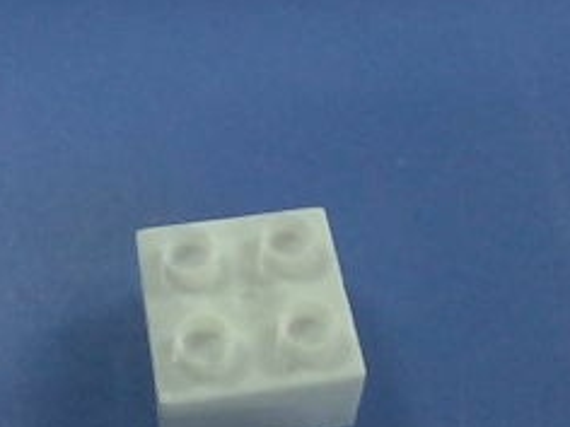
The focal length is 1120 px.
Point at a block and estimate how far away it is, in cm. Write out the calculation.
Position in the image: (252, 334)
Endpoints: (150, 341), (351, 316)
Apparent span = sqrt((351 - 150)**2 + (341 - 316)**2) = 203 px
Physical span ~ 3.2 cm
Distance from the camera = focal length * physical span / apparent span = 1120 * 3.2 / 203 = 17.7 cm
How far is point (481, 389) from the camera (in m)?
0.190
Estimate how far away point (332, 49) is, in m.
0.235
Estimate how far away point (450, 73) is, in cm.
23.2
